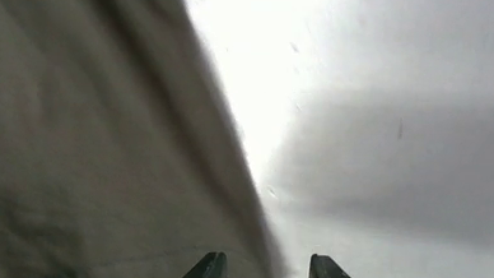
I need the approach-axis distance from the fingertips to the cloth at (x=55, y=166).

~6.5 centimetres

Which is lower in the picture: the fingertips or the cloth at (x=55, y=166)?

The fingertips

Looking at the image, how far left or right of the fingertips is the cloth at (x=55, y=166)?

Left 8.5 centimetres

